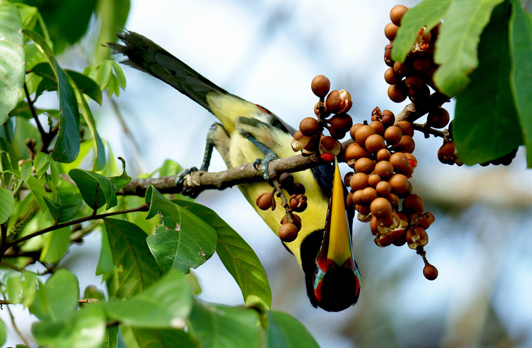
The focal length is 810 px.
How wide is the tree branch @ x=252, y=172 where the fingers would close on it?
0.012 meters

What's the camera's distance to the tree branch @ x=252, y=172?
0.599 meters

